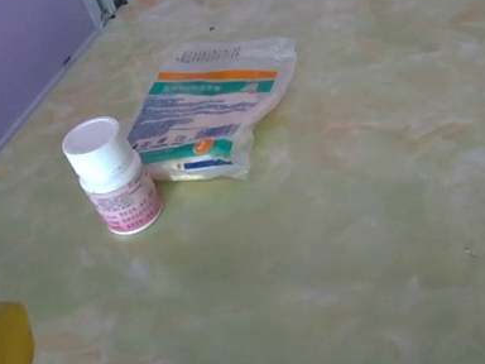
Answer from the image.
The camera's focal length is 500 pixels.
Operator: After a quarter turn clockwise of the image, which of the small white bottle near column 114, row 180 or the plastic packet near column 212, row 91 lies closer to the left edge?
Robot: the small white bottle
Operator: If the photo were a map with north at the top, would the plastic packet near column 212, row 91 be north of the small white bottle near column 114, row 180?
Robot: yes
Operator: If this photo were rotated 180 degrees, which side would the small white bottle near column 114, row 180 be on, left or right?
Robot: right
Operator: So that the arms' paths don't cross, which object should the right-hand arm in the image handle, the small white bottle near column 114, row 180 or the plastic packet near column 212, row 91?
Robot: the plastic packet
